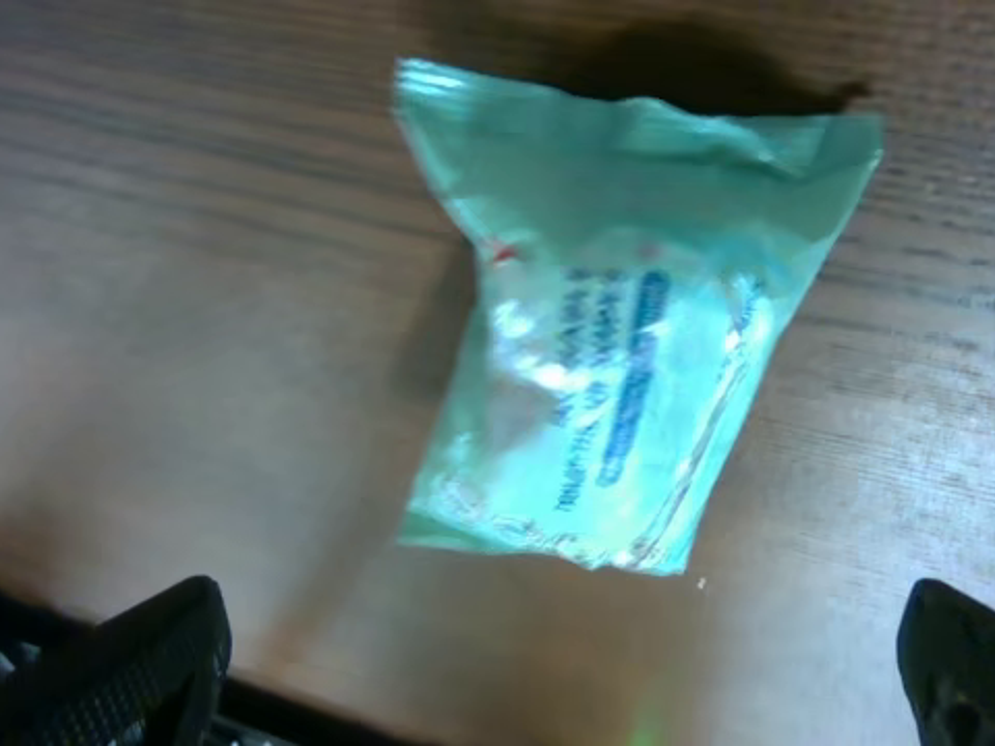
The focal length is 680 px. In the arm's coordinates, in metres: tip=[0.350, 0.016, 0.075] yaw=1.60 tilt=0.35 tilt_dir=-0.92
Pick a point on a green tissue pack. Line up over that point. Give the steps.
Green tissue pack: at (649, 216)
Spot straight below the gripper: (617, 435)
Error right in the image ≈ 0.001 m
Error up in the image ≈ 0.039 m
Image right, in the arm's axes = (cos(yaw), sin(yaw)) = (cos(1.60), sin(1.60)) = (-0.029, 1.000)
Image up, in the arm's axes = (-sin(yaw), cos(yaw)) = (-1.000, -0.029)
Move = error right * image right + error up * image up = 0.001 * (-0.029, 1.000) + 0.039 * (-1.000, -0.029) = (-0.039, 0.000) m
Goal = tip + move = (0.350, 0.016) + (-0.039, 0.000) = (0.311, 0.016) m
Distance to move = sqrt((-0.039)^2 + 0.000^2) = 0.039 m
Lined up to begin with (within 0.02 m)? 0.039 >= 0.02, so no
